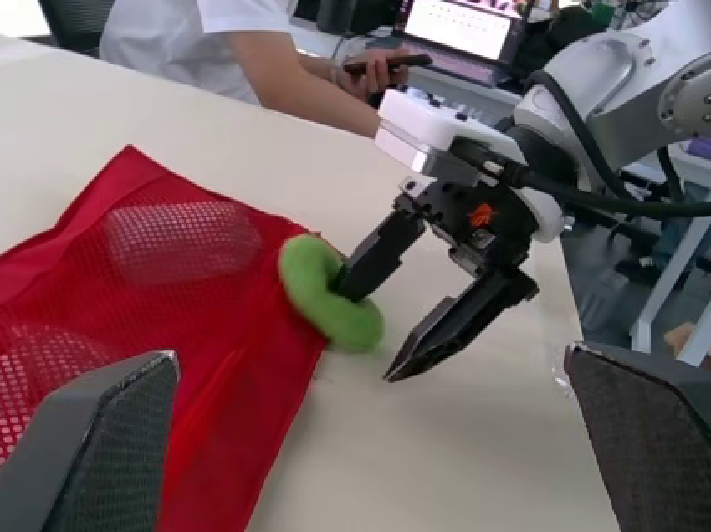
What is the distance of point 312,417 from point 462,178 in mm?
128

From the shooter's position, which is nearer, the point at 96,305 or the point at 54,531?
the point at 54,531

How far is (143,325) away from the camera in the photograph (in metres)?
0.31

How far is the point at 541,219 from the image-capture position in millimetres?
309

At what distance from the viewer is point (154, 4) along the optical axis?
1.01 meters

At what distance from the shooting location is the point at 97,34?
3.552 feet

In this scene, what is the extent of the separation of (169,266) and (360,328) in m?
0.11

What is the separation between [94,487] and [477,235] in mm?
267

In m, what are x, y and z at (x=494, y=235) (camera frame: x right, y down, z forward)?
(0.064, -0.014, 0.315)

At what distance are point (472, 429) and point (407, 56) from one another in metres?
0.88

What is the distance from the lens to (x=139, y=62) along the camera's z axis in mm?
1044

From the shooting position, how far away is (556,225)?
312mm

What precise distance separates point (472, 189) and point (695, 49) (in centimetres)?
11.8

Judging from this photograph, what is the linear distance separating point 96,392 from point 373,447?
23.4 centimetres

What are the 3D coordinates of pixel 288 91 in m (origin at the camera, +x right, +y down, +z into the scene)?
(-0.100, -0.256, 0.986)

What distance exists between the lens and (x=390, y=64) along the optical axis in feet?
3.57

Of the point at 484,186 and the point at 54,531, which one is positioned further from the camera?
the point at 484,186

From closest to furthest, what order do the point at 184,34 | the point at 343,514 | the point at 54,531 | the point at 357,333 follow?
the point at 54,531, the point at 343,514, the point at 357,333, the point at 184,34

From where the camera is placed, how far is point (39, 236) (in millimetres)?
355

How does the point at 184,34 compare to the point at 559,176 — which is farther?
the point at 184,34

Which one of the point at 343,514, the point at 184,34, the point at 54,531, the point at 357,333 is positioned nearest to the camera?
the point at 54,531

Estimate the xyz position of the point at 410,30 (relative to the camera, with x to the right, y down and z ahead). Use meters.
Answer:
(0.129, -0.558, 1.617)

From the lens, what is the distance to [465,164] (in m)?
0.29
